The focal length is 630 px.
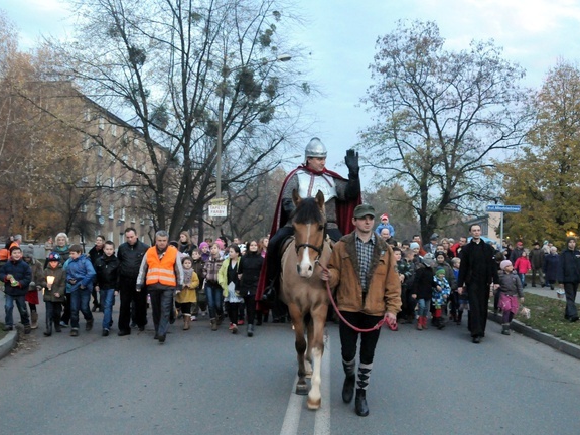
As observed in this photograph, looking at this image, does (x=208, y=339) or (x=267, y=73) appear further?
(x=267, y=73)

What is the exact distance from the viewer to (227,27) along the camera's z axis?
2697cm

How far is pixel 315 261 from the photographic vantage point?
243 inches

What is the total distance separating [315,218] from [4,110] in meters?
38.2

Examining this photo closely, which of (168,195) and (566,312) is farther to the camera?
(168,195)

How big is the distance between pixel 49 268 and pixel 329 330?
5373 millimetres

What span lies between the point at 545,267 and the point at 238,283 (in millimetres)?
16747

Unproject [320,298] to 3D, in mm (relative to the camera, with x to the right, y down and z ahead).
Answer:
(312, 822, 6396)

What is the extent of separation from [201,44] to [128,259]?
1724cm

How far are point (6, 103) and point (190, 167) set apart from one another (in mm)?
17956

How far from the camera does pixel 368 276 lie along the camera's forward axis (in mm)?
6041

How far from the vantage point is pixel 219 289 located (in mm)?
12986

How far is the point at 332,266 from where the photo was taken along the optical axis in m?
6.23

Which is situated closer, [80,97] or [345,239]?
[345,239]

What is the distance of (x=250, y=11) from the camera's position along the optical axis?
88.9 ft

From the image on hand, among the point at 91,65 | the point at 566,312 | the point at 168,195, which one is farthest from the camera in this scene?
the point at 168,195

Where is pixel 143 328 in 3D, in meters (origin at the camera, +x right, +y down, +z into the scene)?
(-2.80, 2.13, 12.17)

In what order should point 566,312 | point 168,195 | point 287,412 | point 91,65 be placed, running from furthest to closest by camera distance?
point 168,195 > point 91,65 > point 566,312 > point 287,412

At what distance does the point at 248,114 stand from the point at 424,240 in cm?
1546

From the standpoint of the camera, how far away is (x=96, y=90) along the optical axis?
2611 centimetres

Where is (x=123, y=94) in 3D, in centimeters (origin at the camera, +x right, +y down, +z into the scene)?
(-691, -512, 2639)

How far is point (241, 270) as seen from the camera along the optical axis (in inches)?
479

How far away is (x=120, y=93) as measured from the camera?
26333mm
